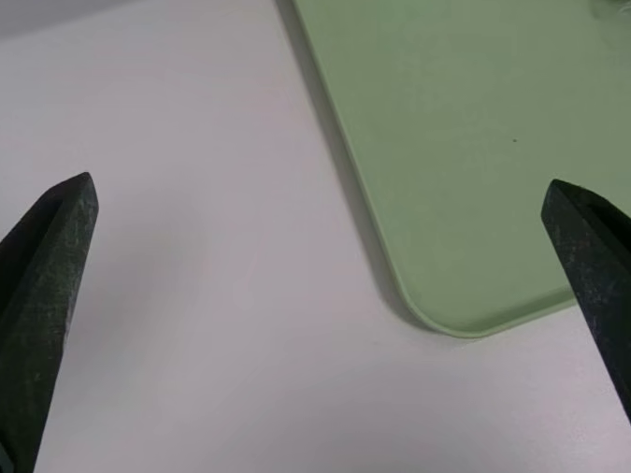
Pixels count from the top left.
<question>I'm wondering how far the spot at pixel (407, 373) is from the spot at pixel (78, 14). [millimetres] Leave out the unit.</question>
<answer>253</answer>
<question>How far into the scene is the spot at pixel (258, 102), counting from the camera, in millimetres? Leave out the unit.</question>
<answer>313</answer>
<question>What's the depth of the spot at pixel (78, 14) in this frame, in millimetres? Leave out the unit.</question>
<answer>311</answer>
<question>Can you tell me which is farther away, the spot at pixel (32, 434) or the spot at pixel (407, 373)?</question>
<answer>spot at pixel (407, 373)</answer>
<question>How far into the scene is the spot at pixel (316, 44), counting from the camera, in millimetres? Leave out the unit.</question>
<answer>317</answer>
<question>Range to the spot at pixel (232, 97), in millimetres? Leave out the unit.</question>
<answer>312</answer>
